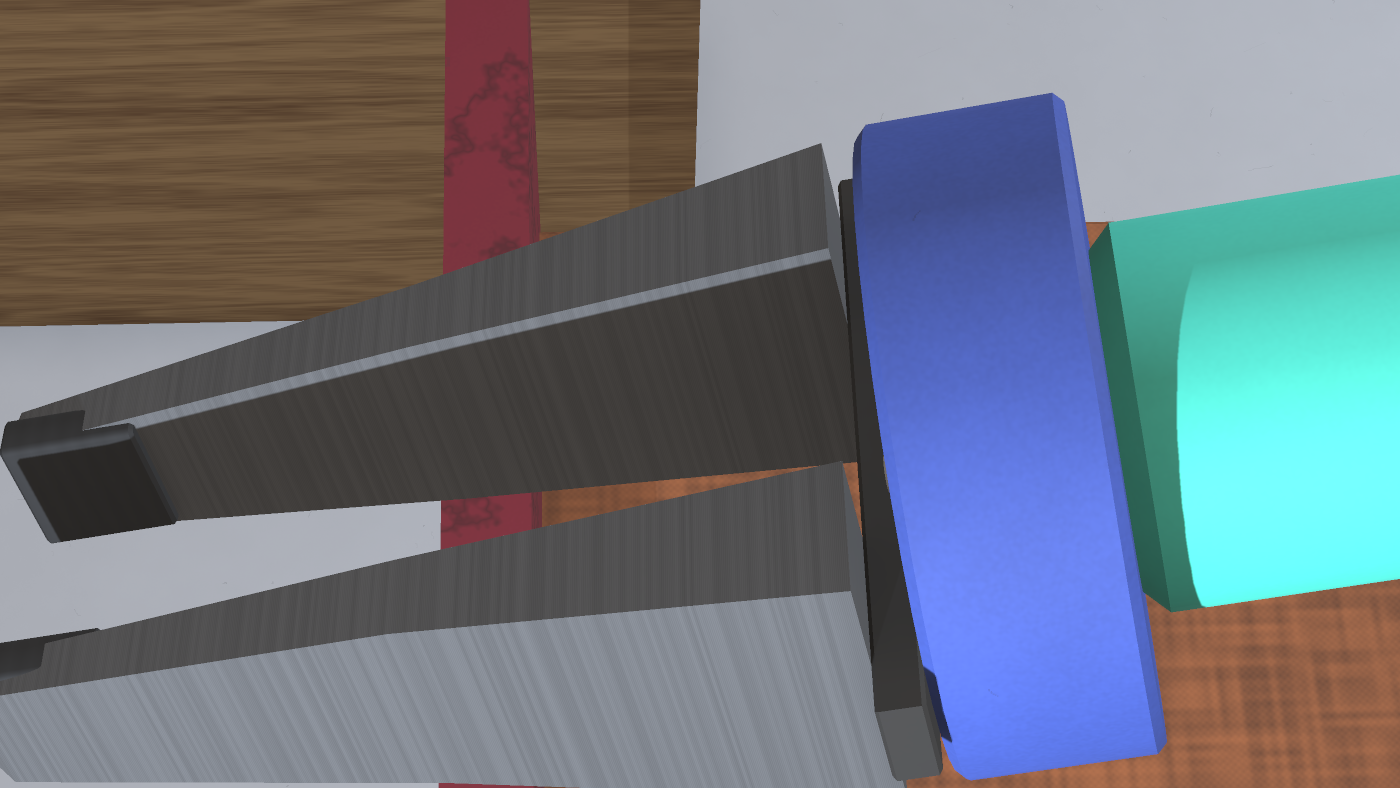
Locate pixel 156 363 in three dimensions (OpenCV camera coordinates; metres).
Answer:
(-0.318, -0.018, 1.794)

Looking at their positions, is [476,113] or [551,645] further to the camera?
[476,113]

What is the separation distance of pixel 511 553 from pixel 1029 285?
70 mm

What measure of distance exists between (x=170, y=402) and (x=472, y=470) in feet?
0.135

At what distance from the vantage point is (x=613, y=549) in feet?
1.181

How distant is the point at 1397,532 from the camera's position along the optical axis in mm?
360

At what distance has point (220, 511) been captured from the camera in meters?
0.417

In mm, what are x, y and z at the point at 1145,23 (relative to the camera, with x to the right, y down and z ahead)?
(281, -233, 1932)

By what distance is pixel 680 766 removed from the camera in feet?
1.225

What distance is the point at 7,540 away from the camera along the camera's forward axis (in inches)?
68.26

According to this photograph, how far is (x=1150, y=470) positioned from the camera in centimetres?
35.7

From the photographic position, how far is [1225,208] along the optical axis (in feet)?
1.221

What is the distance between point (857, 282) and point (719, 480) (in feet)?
1.349

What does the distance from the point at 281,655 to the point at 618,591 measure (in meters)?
0.043

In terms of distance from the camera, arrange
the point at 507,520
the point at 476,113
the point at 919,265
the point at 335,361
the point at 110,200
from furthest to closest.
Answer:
the point at 110,200 → the point at 476,113 → the point at 507,520 → the point at 335,361 → the point at 919,265

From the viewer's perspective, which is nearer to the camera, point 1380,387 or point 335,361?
point 1380,387

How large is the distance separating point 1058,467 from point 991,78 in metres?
1.587

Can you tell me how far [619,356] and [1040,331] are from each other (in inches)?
2.87

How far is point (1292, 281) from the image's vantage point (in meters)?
0.357

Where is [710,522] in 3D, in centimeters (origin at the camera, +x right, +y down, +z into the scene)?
(0.1, 1.5, 35.8)

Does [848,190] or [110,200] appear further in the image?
[110,200]

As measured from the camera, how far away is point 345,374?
1.308ft

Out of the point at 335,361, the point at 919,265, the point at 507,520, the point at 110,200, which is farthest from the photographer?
the point at 110,200
